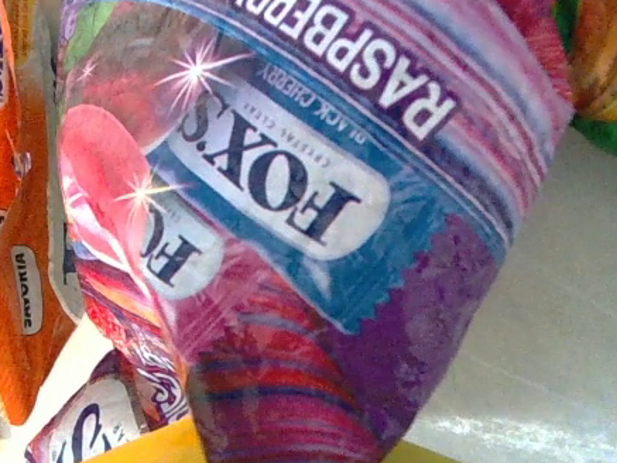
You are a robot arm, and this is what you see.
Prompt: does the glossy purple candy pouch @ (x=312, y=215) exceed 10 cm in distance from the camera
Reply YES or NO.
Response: NO.

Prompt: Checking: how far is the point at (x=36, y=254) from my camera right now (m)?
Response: 0.144 m.

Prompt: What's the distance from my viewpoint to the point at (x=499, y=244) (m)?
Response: 0.064 m.

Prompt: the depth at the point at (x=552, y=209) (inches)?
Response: 4.0 in.

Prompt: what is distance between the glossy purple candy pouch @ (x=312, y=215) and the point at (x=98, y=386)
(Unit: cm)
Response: 9.4 cm.

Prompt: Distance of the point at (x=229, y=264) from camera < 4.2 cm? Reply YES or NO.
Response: NO.

